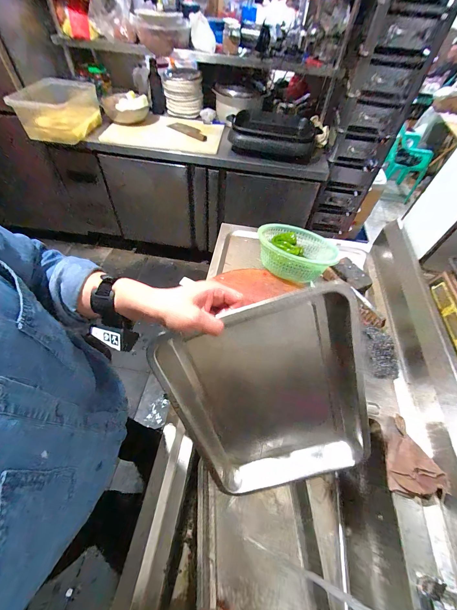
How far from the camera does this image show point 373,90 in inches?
43.44

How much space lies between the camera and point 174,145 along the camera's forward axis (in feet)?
4.518

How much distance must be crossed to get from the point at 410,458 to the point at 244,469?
339 mm

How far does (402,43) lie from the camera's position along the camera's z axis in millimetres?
1023

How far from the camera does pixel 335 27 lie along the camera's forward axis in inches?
44.85

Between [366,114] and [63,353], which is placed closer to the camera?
[63,353]

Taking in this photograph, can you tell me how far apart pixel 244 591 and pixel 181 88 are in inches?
78.38

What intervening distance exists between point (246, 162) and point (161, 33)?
75.8cm

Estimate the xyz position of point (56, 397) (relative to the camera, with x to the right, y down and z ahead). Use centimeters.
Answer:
(-16.9, 9.1, 24.2)

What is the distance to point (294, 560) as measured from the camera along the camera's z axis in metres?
0.588

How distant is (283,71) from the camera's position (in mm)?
1367

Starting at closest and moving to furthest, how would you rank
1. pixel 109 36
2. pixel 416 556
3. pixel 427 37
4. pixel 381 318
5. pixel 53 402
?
pixel 53 402 < pixel 416 556 < pixel 381 318 < pixel 427 37 < pixel 109 36

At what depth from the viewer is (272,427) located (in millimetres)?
526

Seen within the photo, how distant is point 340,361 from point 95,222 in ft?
5.925

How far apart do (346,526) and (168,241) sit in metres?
1.634

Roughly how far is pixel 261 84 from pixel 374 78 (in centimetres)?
54.9

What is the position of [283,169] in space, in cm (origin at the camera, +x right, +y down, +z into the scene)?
(27.1, -67.1, 126.2)

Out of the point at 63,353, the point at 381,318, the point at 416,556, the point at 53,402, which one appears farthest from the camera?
the point at 381,318

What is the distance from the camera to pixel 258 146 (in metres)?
1.223

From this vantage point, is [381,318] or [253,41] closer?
[381,318]

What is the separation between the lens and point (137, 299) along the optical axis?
32.0cm

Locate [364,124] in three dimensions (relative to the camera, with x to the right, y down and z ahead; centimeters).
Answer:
(62.9, -83.7, 118.9)

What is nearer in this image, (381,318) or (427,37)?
(381,318)
